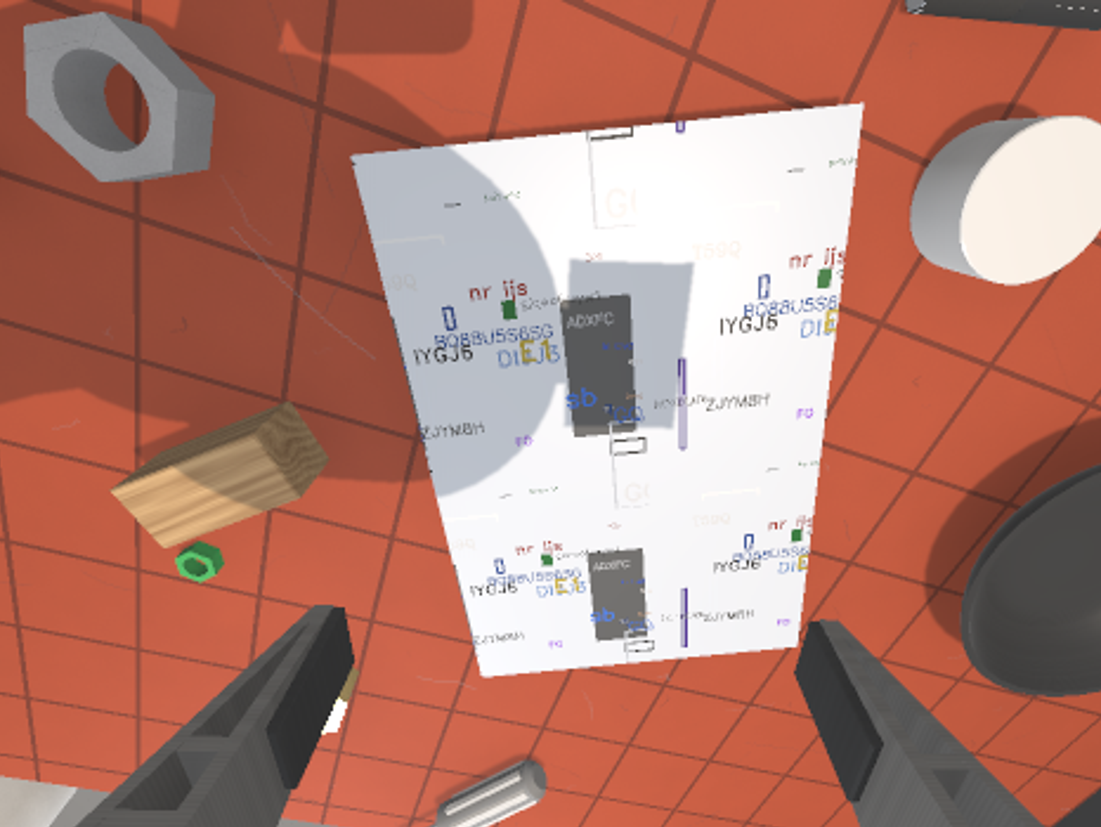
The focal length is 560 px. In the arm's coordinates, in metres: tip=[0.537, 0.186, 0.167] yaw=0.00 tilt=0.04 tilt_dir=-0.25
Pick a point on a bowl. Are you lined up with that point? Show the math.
Bowl: at (1085, 582)
Spot straight below the gripper: (567, 407)
Gap right in the picture ≈ 0.220 m
Gap up in the picture ≈ -0.077 m
Picture right, in the arm's axes = (cos(yaw), sin(yaw)) = (cos(0.00), sin(0.00)) = (1.000, 0.000)
Picture up, in the arm's axes = (-sin(yaw), cos(yaw)) = (0.000, 1.000)
Move = gap right · picture right + gap up · picture up = 0.220 · (1.000, 0.000) + (-0.077) · (0.000, 1.000) = (0.220, -0.077) m
Goal = tip + move = (0.537, 0.186) + (0.220, -0.077) = (0.757, 0.109) m
Distance to move = √(0.220² + (-0.077)²) = 0.233 m
Lined up (within 0.02 m)? 0.233 ≥ 0.02, so no
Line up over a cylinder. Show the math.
Cylinder: at (1017, 197)
Spot straight below the gripper: (567, 407)
Gap right in the picture ≈ 0.114 m
Gap up in the picture ≈ 0.066 m
Picture right, in the arm's axes = (cos(yaw), sin(yaw)) = (cos(0.00), sin(0.00)) = (1.000, 0.000)
Picture up, in the arm's axes = (-sin(yaw), cos(yaw)) = (0.000, 1.000)
Move = gap right · picture right + gap up · picture up = 0.114 · (1.000, 0.000) + 0.066 · (0.000, 1.000) = (0.114, 0.066) m
Goal = tip + move = (0.537, 0.186) + (0.114, 0.066) = (0.651, 0.252) m
Distance to move = √(0.114² + 0.066²) = 0.132 m
Lined up already (within 0.02 m)? 0.132 ≥ 0.02, so no
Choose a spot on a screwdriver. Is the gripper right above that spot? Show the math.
Screwdriver: at (487, 802)
Spot straight below the gripper: (567, 407)
Gap right in the picture ≈ -0.031 m
Gap up in the picture ≈ -0.206 m
Picture right, in the arm's axes = (cos(yaw), sin(yaw)) = (cos(0.00), sin(0.00)) = (1.000, 0.000)
Picture up, in the arm's axes = (-sin(yaw), cos(yaw)) = (0.000, 1.000)
Move = gap right · picture right + gap up · picture up = -0.031 · (1.000, 0.000) + (-0.206) · (0.000, 1.000) = (-0.031, -0.206) m
Goal = tip + move = (0.537, 0.186) + (-0.031, -0.206) = (0.506, -0.020) m
Distance to move = √((-0.031)² + (-0.206)²) = 0.208 m
Lined up (within 0.02 m)? 0.208 ≥ 0.02, so no
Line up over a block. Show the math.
Block: at (223, 476)
Spot straight below the gripper: (567, 407)
Gap right in the picture ≈ -0.104 m
Gap up in the picture ≈ -0.020 m
Picture right, in the arm's axes = (cos(yaw), sin(yaw)) = (cos(0.00), sin(0.00)) = (1.000, 0.000)
Picture up, in the arm's axes = (-sin(yaw), cos(yaw)) = (0.000, 1.000)
Move = gap right · picture right + gap up · picture up = -0.104 · (1.000, 0.000) + (-0.020) · (0.000, 1.000) = (-0.104, -0.020) m
Goal = tip + move = (0.537, 0.186) + (-0.104, -0.020) = (0.433, 0.166) m
Distance to move = √((-0.104)² + (-0.020)²) = 0.106 m
Lined up already (within 0.02 m)? 0.106 ≥ 0.02, so no
